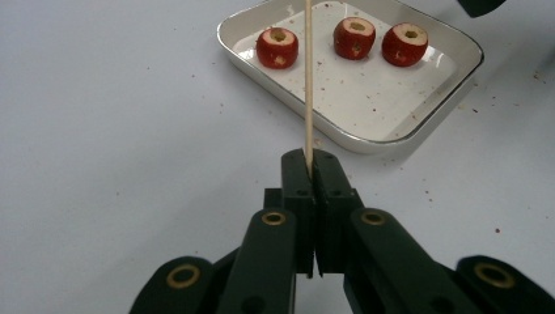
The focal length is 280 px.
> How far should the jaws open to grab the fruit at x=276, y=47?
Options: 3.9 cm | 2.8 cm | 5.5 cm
2.8 cm
